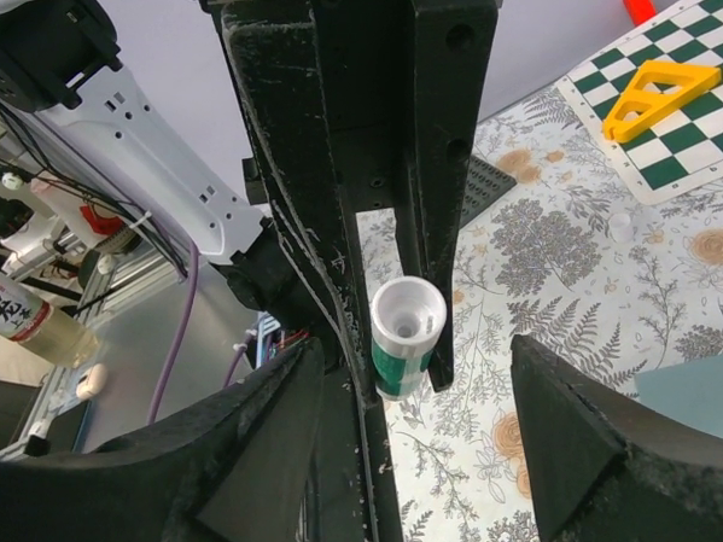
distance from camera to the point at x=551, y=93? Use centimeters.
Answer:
About 69.9 centimetres
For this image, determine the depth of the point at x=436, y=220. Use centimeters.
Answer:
About 15.9 centimetres
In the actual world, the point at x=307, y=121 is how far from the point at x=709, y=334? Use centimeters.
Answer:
About 37.8 centimetres
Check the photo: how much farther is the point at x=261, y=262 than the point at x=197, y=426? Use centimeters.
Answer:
About 47.1 centimetres
